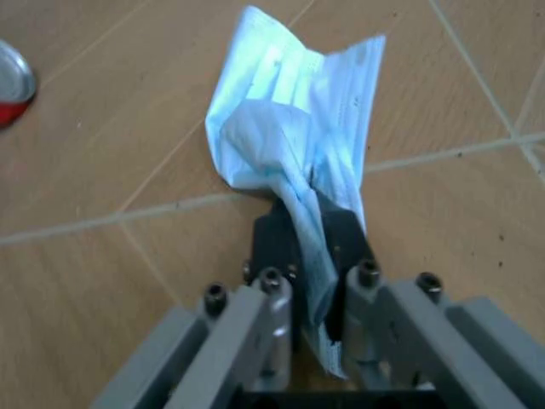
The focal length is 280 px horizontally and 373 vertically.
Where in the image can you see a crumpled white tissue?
[297, 128]

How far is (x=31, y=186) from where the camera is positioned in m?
0.163

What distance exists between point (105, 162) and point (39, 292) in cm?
6.0

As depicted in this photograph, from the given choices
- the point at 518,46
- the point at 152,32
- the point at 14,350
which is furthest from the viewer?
the point at 152,32

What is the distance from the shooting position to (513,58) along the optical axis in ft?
0.518

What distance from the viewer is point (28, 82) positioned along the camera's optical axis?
0.205m

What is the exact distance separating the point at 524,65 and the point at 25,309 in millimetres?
287

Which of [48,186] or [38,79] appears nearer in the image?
[48,186]

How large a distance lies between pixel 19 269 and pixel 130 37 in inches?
5.56

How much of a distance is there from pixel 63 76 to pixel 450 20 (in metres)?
0.269

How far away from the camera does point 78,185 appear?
0.157 m

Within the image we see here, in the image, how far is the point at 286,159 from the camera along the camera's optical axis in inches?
4.96

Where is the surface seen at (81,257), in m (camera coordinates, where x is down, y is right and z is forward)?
(0.019, -0.097, 0.138)

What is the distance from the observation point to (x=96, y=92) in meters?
0.188

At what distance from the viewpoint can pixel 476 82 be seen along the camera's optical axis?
0.157m

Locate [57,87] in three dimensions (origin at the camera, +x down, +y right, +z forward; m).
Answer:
(-0.066, -0.157, 0.198)

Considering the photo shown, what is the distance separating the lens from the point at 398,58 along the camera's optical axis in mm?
169

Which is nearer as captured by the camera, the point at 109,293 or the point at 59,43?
the point at 109,293
